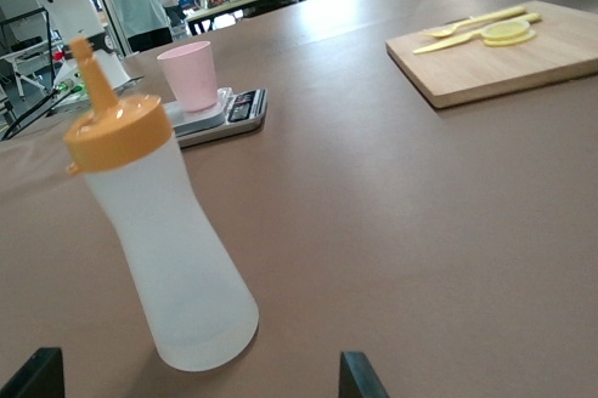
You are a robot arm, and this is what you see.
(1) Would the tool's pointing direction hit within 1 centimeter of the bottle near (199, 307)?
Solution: No.
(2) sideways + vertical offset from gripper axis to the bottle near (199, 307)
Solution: 0.4 inches left / 0.9 inches down.
